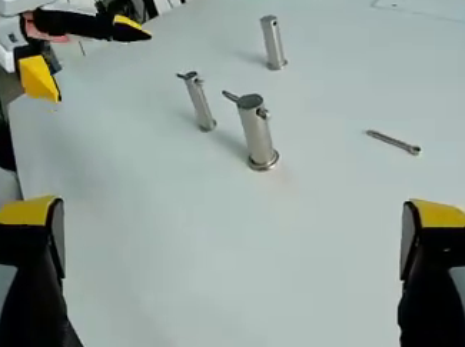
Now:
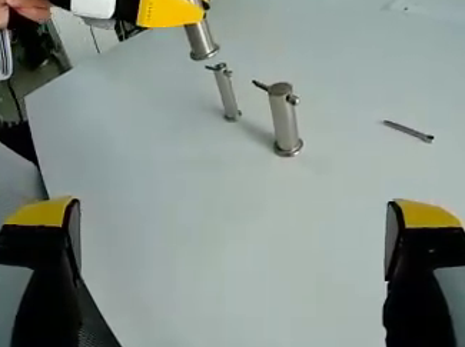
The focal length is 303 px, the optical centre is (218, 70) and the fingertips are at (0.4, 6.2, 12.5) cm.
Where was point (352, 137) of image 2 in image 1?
[333, 149]
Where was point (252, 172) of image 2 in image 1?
[228, 185]
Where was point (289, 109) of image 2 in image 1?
[261, 122]
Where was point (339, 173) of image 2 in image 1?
[317, 189]
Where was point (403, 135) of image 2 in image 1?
[387, 146]
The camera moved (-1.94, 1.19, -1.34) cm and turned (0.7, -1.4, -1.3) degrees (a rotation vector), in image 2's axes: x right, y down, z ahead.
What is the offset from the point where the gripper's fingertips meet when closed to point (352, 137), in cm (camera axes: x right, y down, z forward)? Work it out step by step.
In image 1: (333, 149)
Lens distortion: large, but it has little effect on this depth
Corrected for the turn = (333, 149) rotated by (-0.7, 1.4, 1.3) degrees = (340, 156)
Disparity in y = 156 - 137 = 19 px
Pixels from centre = 156 - 70 = 86 px
Depth = (focal length × move down - pixels from centre × move ahead) / disparity = (303 × 1.19 - 86 × (-1.34)) / 19 = (360.57 - (-115.24)) / 19 = 475.81 / 19 = 25.0 cm
Right of the camera ≈ 12.2 cm
Down from the camera ≈ 6.1 cm
From the fingertips = (right, down, depth) - fingertips = (12.2, 6.1, 25.0) - (0.4, 6.2, 12.5) = (11.8, -0.1, 12.5) cm
Between the fingers? no
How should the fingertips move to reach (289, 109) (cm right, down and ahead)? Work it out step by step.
In image 1: (261, 122)
Lens distortion: small
Corrected for the turn = (261, 122) rotated by (-0.7, 1.4, 1.3) degrees = (267, 127)
Disparity in x = 267 - 289 = -22 px
Pixels from centre = 267 - 218 = 49 px
Depth = (focal length × move right - pixels from centre × move ahead) / disparity = (303 × (-1.94) - 49 × (-1.34)) / (-22) = (-587.82 - (-65.66)) / (-22) = -522.16 / (-22) = 23.7 cm
Right of the camera ≈ 5.7 cm
Down from the camera ≈ 3.1 cm
From the fingertips = (right, down, depth) - fingertips = (5.7, 3.1, 23.7) - (0.4, 6.2, 12.5) = (5.3, -3.1, 11.2) cm
Between the fingers? no
